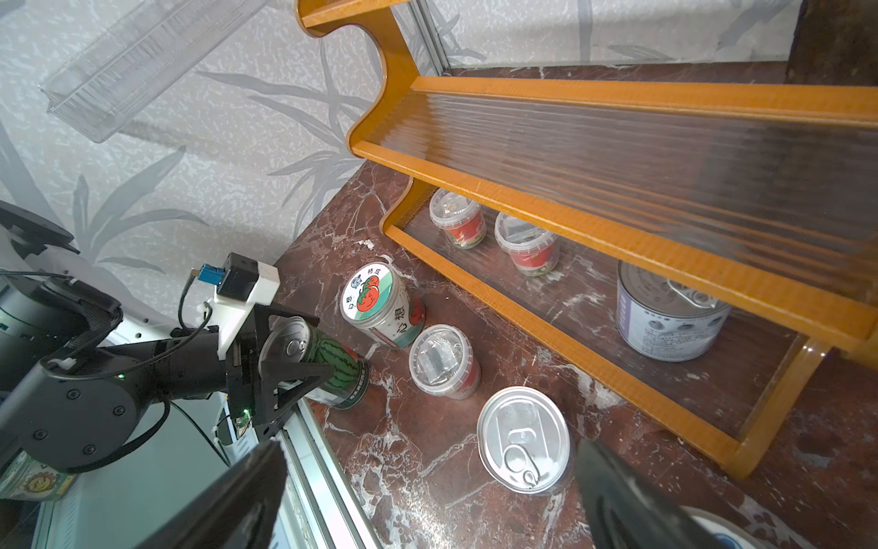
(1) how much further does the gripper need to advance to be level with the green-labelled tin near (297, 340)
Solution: 0.223 m
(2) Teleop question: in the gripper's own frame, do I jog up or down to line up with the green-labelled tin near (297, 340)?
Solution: down
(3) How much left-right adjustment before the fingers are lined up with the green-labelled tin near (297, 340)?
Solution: 0.153 m left
